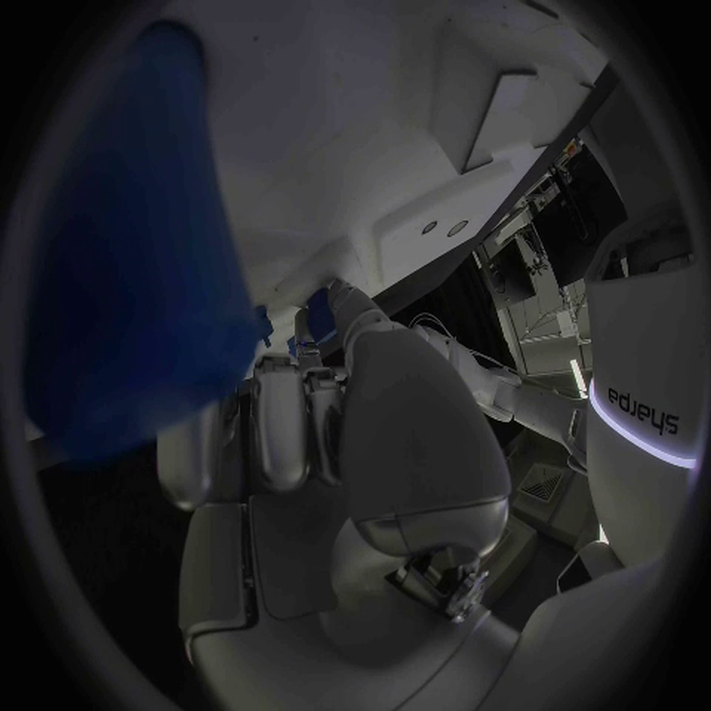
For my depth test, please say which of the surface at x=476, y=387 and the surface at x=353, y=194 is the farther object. the surface at x=476, y=387
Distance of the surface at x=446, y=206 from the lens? 10.9 cm
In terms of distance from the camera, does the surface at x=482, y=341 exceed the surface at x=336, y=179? yes
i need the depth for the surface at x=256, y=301 11.4 cm
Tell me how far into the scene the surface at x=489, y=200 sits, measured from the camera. 13.3 cm
